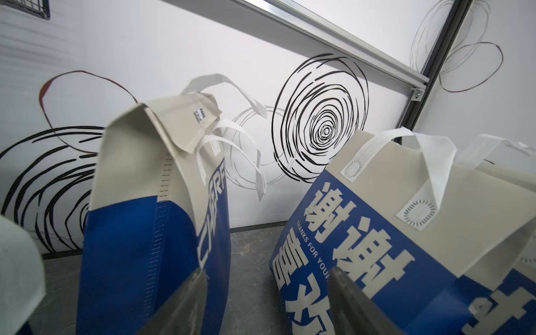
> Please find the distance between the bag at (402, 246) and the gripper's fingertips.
approx 15.0 centimetres
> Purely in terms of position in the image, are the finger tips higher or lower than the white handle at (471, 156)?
In the image, the finger tips appear lower than the white handle at (471, 156).
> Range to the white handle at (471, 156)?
Around 24.5 centimetres.
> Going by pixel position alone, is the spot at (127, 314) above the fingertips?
No.
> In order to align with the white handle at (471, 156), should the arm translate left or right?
I'm going with right.
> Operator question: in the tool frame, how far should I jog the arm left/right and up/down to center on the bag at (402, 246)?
It's 12.7 centimetres to the right and 4.9 centimetres down in the gripper's frame.
